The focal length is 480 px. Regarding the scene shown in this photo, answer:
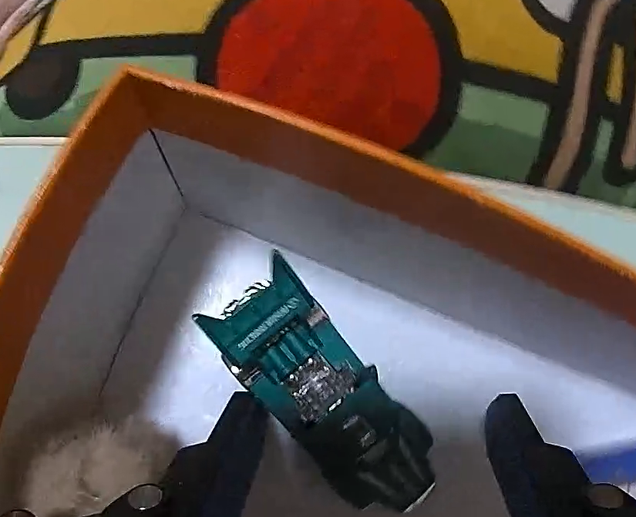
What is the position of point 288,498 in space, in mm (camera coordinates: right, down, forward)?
(-9, 64, 115)

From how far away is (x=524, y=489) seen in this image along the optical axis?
74 millimetres

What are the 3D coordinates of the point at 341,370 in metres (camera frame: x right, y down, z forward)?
(0.006, 0.028, 0.115)

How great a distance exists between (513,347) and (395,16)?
0.346 ft

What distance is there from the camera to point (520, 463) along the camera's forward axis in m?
0.08

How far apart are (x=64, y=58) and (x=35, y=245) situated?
99 millimetres

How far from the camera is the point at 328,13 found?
130 millimetres

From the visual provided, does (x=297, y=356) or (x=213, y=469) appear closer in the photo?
(x=213, y=469)

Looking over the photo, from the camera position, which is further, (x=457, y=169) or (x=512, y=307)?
(x=457, y=169)

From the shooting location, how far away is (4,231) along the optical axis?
134mm

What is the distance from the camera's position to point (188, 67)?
137 mm

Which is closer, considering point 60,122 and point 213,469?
point 213,469

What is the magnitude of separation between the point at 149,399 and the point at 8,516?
0.06m

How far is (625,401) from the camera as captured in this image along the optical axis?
0.12m

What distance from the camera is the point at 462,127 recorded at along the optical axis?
142mm

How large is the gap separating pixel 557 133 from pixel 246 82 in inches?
4.01

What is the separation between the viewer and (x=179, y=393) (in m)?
0.12
